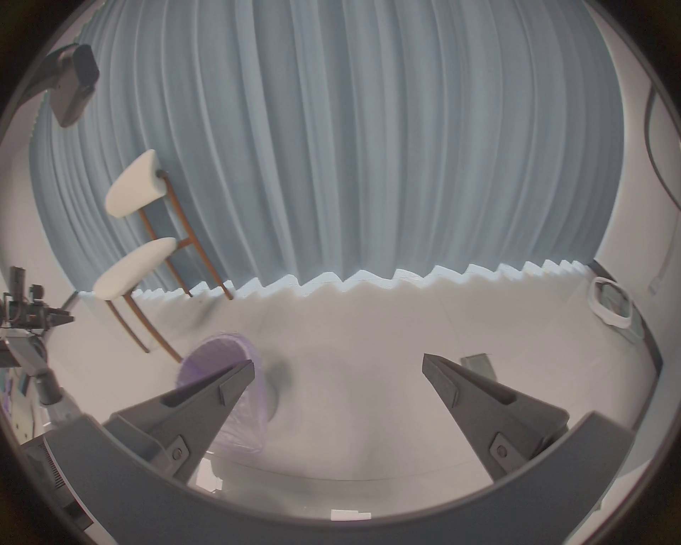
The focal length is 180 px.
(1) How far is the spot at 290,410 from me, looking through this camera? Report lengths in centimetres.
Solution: 47.9 cm.
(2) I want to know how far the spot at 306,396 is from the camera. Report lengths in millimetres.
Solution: 516 mm.
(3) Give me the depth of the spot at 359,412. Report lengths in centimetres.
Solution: 46.4 cm.
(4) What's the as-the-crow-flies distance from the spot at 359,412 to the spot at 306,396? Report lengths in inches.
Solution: 6.9 in.
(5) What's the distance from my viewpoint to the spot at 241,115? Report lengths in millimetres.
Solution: 467 mm.
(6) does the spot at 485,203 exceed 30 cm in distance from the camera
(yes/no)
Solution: Yes.
